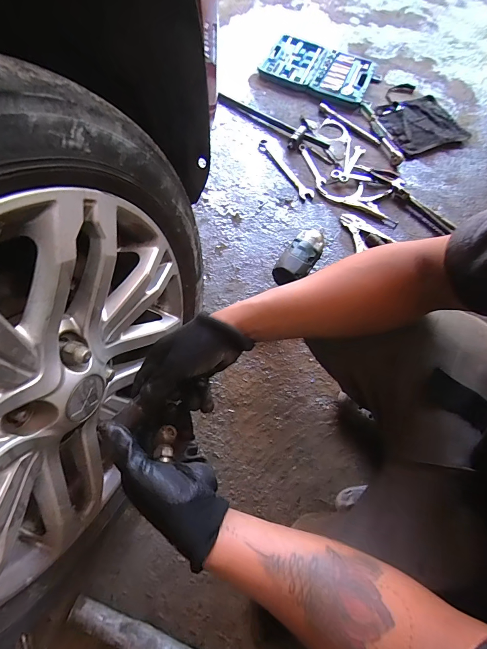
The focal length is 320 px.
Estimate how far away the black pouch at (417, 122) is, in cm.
109.8
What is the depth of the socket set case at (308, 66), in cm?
117.0
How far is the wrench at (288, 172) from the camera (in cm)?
100.0
